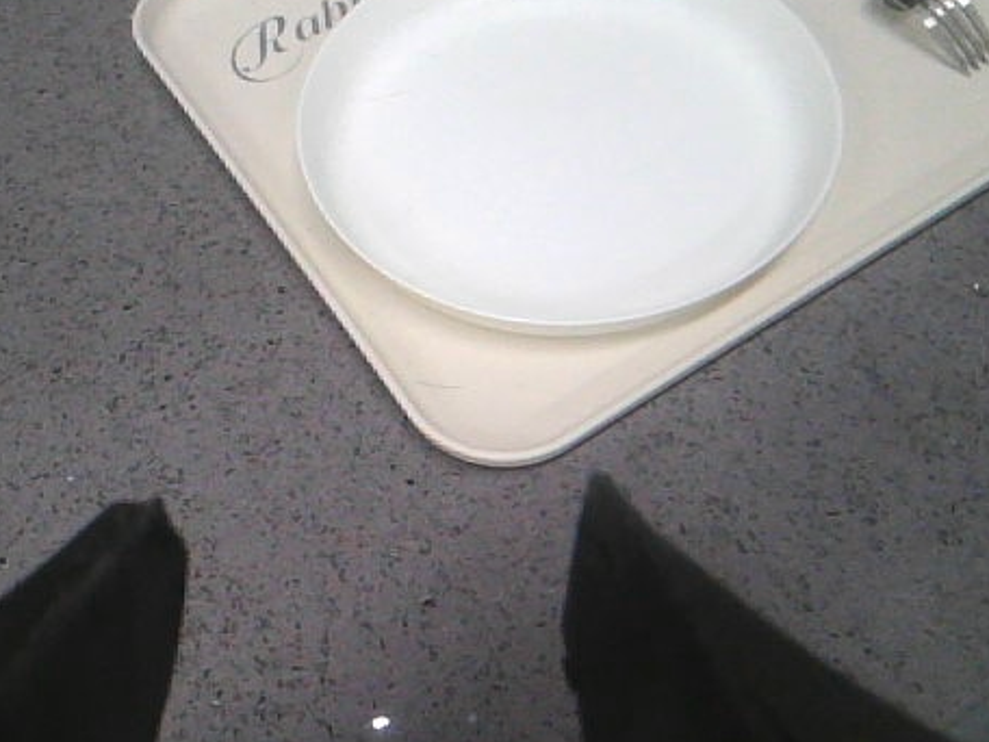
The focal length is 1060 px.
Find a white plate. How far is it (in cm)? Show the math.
Pixel: (569, 133)
Edges: (298, 132), (840, 132)
Span in pixels = 840 - 298 = 542 px
True span ≈ 18.2 cm
Distance = focal length × true span / span in pixels = 1060 × 18.2 / 542 = 35.6 cm
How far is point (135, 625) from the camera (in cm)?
10.8
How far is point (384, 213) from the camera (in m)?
0.369
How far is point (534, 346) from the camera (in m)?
0.337
